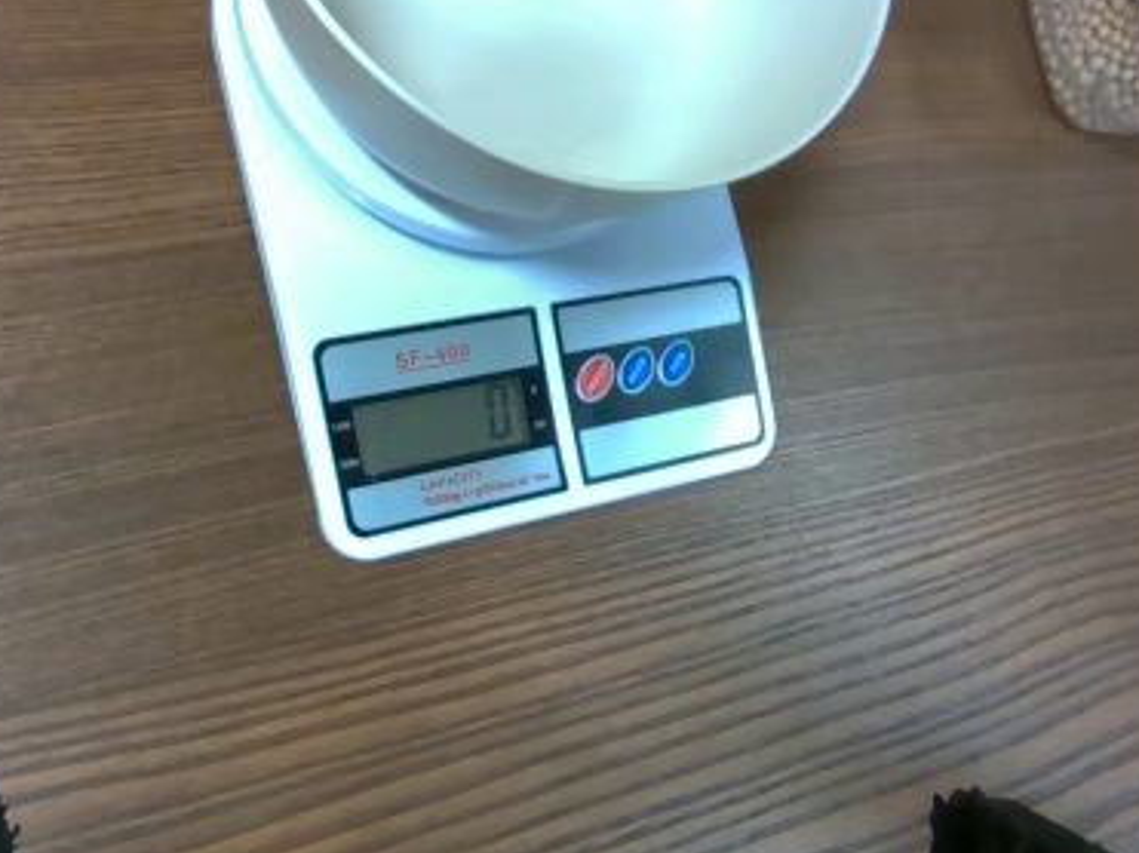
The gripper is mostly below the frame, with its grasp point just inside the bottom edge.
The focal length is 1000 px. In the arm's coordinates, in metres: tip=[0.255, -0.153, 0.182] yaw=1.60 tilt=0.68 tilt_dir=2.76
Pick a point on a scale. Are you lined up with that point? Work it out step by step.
Scale: pixel (526, 363)
Going straight down, the gripper lands at: (278, 708)
Error right in the picture ~ 0.065 m
Error up in the picture ~ 0.100 m
Picture right, in the arm's axes = (cos(yaw), sin(yaw)) = (cos(1.60), sin(1.60)) = (-0.029, 1.000)
Picture up, in the arm's axes = (-sin(yaw), cos(yaw)) = (-1.000, -0.029)
Move = error right * picture right + error up * picture up = 0.065 * (-0.029, 1.000) + 0.100 * (-1.000, -0.029) = (-0.102, 0.062) m
Target = tip + move = (0.255, -0.153) + (-0.102, 0.062) = (0.153, -0.091) m
Distance to move = sqrt((-0.102)**2 + 0.062**2) = 0.119 m
Lined up (within 0.02 m)? 0.119 >= 0.02, so no
